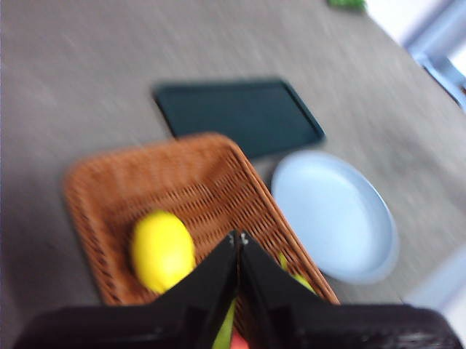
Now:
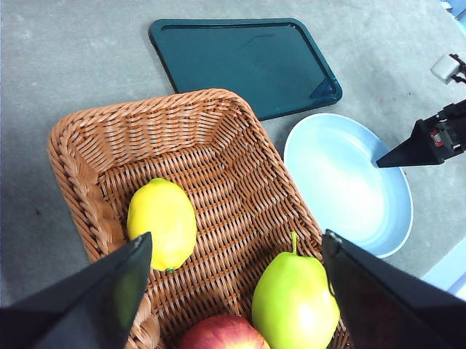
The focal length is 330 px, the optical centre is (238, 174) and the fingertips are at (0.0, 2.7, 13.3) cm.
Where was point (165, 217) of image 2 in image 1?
[165, 245]
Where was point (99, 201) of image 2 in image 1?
[106, 233]
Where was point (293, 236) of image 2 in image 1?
[281, 258]
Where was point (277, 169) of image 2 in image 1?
[265, 200]
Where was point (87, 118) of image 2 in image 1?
[99, 166]
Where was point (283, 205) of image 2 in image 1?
[272, 232]
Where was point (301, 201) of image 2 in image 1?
[289, 228]
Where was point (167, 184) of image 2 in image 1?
[166, 216]
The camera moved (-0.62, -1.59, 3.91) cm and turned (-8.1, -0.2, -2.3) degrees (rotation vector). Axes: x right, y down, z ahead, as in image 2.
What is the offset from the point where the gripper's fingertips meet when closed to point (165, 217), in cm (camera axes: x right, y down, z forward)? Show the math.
In image 1: (165, 245)
Lens distortion: small
Without the rotation = (165, 245) rotated by (8.1, 0.2, 2.3) degrees = (166, 194)
Disparity in y = 194 − 217 = -23 px
Pixels from centre = 194 − 174 = 20 px
Depth = (focal length × move down − pixels from centre × move ahead) ÷ disparity = (330 × (-1.59) − 20 × 3.91) ÷ (-23) = (-524.7 − 78.2) ÷ (-23) = -602.9 ÷ (-23) = 26.2 cm
Right of the camera = (x − centre x) × depth ÷ focal length = (165 − 238) × 26.2 ÷ 330 = -5.8 cm
Down from the camera = (y − centre y) × depth ÷ focal length = (217 − 174) × 26.2 ÷ 330 = 3.4 cm
Offset = (right, down, depth) − fingertips = (-5.8, 3.4, 26.2) − (0.0, 2.7, 13.3) = (-5.8, 0.7, 12.9) cm
Between the fingers? no
